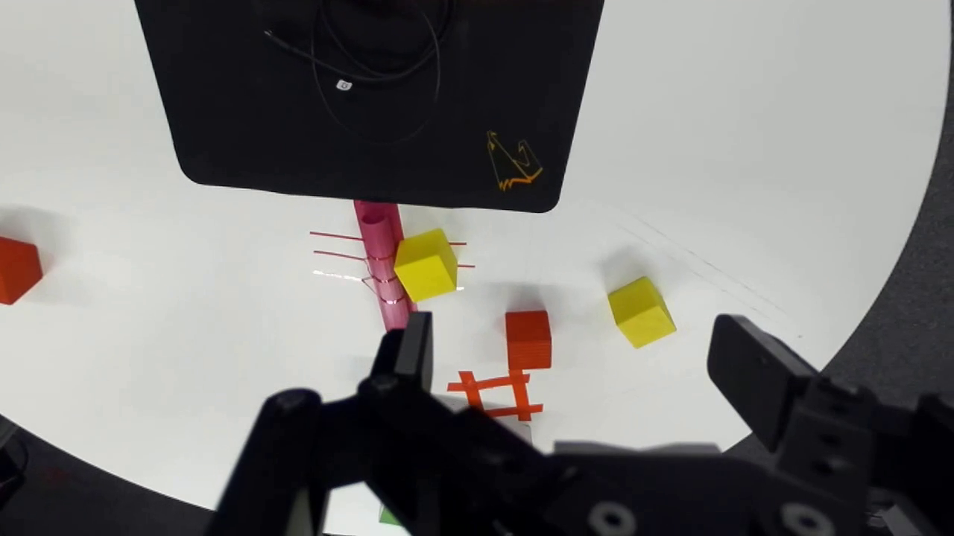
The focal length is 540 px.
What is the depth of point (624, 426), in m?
0.77
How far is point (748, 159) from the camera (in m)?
0.51
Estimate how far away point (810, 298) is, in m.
0.61
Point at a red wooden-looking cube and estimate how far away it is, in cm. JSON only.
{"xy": [529, 340], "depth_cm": 59.9}
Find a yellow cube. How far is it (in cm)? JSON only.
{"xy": [426, 263], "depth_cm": 52.5}
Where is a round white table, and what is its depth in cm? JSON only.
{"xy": [745, 112], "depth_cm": 48.0}
